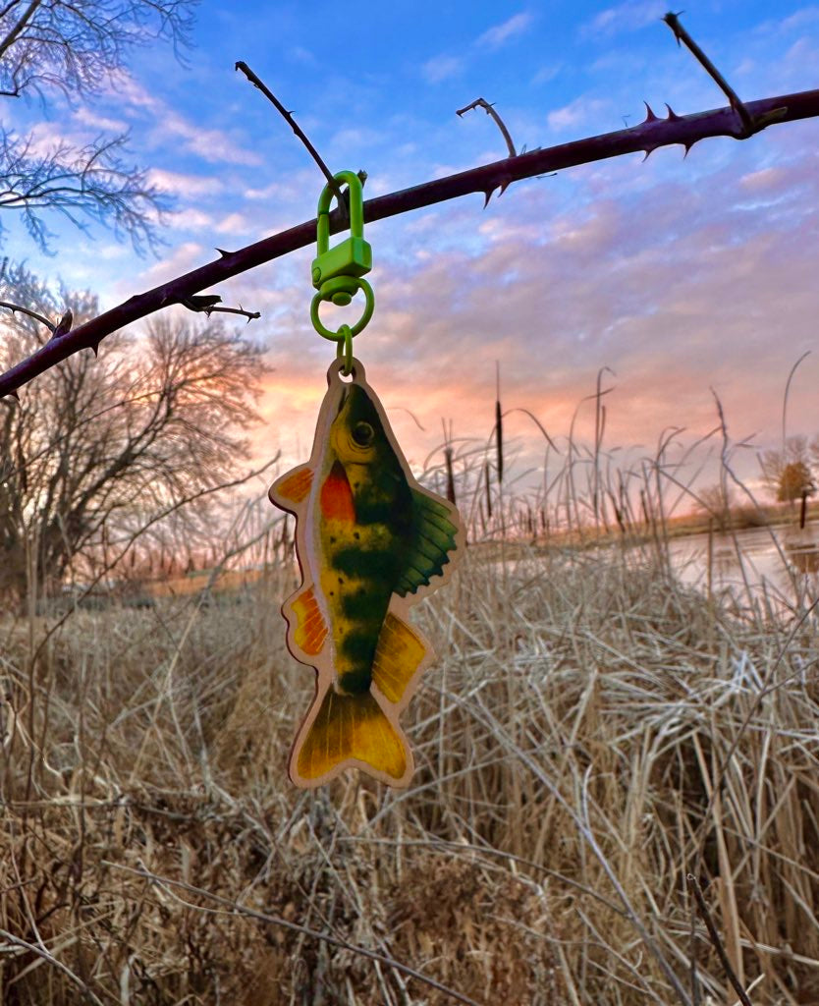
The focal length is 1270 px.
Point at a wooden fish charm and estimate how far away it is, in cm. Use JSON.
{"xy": [360, 584], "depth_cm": 23.0}
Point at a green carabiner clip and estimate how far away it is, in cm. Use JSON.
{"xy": [342, 259], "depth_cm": 22.6}
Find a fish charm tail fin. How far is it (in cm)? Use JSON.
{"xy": [351, 742], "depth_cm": 23.0}
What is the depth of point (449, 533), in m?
0.24
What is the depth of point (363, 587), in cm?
23.0
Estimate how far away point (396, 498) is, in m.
0.23
